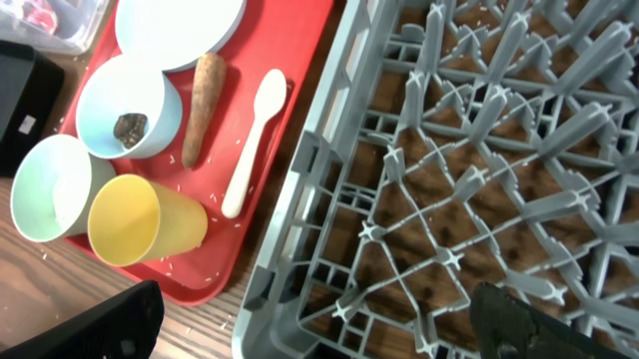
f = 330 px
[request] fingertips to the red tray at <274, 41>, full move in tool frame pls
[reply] 4.9 centimeters left, then 6.1 centimeters up, then 31.7 centimeters forward.
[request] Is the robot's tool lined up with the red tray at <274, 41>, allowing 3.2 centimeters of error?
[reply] Nope.
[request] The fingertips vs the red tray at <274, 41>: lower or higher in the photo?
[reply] Lower.
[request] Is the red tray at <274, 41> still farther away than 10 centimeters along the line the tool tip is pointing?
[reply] Yep.
